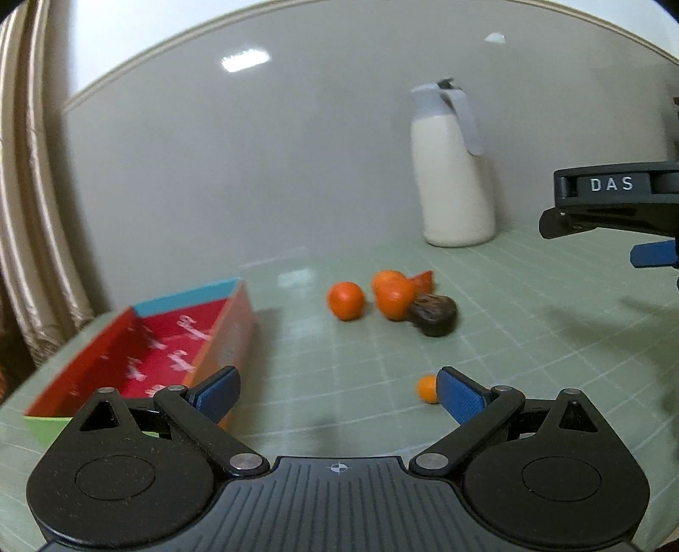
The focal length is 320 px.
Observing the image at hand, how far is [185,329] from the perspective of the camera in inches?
14.48

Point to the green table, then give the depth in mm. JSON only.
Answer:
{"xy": [531, 323], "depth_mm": 244}

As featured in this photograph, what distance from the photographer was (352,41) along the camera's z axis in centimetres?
46.3

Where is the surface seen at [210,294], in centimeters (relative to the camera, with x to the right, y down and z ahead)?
(-15.3, 0.2, 35.8)

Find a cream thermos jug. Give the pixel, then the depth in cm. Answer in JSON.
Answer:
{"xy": [454, 170], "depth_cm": 42.3}

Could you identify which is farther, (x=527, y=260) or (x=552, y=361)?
(x=527, y=260)

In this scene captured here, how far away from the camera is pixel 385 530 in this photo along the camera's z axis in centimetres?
4.1

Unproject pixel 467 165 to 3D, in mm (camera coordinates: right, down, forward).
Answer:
(190, -188, 417)

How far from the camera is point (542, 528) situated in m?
0.034

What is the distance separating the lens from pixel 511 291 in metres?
0.308

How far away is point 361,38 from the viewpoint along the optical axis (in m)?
0.460

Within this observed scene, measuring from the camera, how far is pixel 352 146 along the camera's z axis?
53.7 cm

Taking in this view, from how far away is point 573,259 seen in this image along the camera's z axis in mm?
338

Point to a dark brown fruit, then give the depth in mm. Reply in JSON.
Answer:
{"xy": [435, 315], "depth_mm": 257}

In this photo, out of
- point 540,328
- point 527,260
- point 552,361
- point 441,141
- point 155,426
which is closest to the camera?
point 155,426

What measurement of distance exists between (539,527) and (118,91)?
2.736ft

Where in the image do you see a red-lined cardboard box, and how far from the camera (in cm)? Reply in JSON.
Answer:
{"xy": [170, 340], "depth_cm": 36.4}

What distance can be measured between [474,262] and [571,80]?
0.585m

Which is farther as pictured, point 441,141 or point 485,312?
point 441,141

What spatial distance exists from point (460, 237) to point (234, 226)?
41.1 centimetres

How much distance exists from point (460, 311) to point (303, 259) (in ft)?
1.193

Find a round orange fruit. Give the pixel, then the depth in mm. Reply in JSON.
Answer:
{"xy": [346, 300], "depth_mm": 316}

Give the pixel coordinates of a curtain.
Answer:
[30,212]
